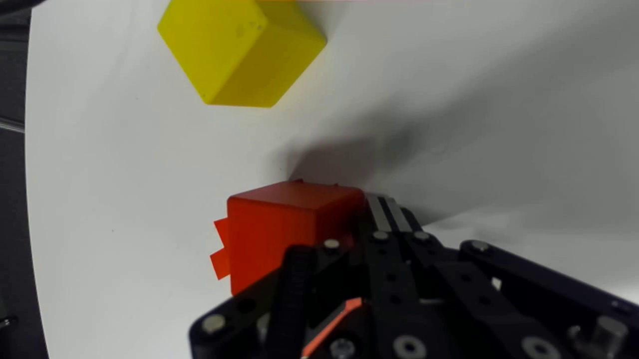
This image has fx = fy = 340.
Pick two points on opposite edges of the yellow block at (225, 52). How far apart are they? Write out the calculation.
Physical span ≈ 6.9 cm
Edge pixels: (171, 51), (316, 55)
Apparent span = √((316 - 171)² + (55 - 51)²) = 145 px
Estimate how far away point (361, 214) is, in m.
0.160
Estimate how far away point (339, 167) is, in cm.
18.2
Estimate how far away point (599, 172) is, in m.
0.127
